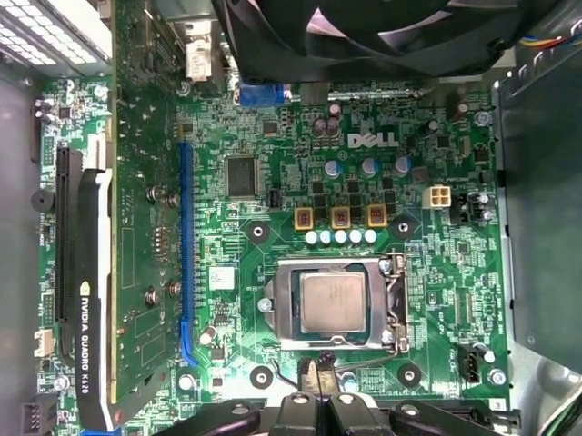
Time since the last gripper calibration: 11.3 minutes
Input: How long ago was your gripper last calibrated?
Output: 11.3 minutes ago
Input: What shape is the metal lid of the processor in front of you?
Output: It is roughly square.
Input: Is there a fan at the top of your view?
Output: Yes, part of a large black fan is visible at the top.
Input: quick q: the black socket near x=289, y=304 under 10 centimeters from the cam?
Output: no
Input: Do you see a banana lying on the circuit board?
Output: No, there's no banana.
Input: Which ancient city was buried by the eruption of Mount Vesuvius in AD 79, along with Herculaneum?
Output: Pompeii
